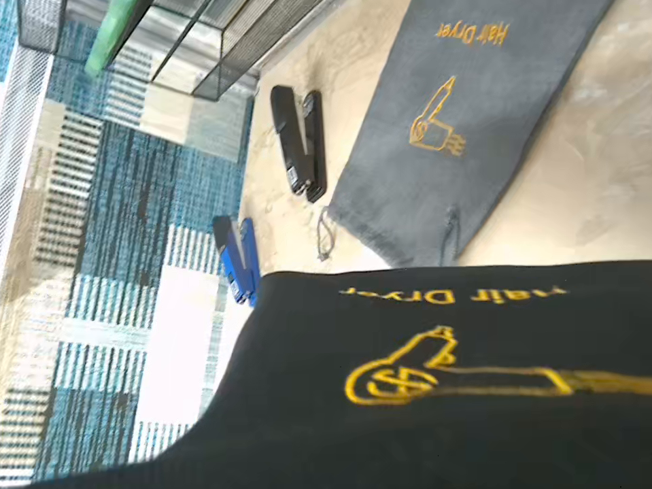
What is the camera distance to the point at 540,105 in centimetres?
36.7

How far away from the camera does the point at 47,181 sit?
2.272ft

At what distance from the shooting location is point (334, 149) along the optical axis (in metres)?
0.59

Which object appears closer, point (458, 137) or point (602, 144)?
point (602, 144)

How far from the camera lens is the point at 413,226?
447 millimetres

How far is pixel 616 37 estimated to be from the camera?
33.8 centimetres

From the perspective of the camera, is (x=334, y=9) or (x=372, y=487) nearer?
(x=372, y=487)

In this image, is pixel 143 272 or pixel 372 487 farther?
pixel 143 272

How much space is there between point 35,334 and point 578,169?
2.405 ft

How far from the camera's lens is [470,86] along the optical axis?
1.398 ft

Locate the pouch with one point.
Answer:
(465, 452)

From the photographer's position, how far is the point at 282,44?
0.77m

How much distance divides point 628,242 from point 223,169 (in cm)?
70.1

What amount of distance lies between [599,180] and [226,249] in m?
0.50

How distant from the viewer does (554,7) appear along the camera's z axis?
1.215ft

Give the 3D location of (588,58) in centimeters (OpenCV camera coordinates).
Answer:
(17.9, -12.0, 35.1)

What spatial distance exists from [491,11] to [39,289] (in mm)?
697

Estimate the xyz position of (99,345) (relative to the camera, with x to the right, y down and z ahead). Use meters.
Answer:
(-0.384, 0.160, 0.723)
